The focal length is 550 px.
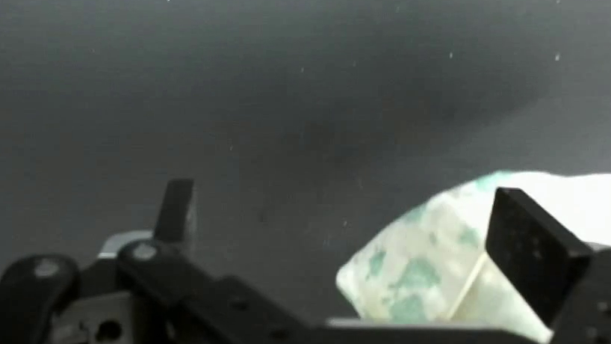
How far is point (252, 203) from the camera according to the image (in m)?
0.353

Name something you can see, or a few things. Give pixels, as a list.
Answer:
- towel (411, 274)

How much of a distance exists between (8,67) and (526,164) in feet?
1.032

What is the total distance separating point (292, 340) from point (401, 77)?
0.832 feet

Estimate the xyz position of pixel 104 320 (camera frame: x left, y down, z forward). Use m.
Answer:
(0.041, 0.031, 0.111)

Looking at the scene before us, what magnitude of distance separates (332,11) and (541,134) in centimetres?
14.3

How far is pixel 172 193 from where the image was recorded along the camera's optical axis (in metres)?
0.144

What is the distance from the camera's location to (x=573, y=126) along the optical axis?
13.18 inches

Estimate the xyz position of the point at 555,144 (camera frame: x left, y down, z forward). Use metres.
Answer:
(-0.145, -0.017, 0.339)

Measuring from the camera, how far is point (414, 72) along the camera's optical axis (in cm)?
31.8

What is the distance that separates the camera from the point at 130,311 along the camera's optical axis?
4.40 inches

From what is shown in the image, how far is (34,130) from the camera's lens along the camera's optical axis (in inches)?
12.84

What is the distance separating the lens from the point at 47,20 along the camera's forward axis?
0.972 ft

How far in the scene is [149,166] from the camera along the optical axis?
13.37 inches

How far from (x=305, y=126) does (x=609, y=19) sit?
0.562 ft

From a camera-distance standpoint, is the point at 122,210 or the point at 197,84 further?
the point at 122,210
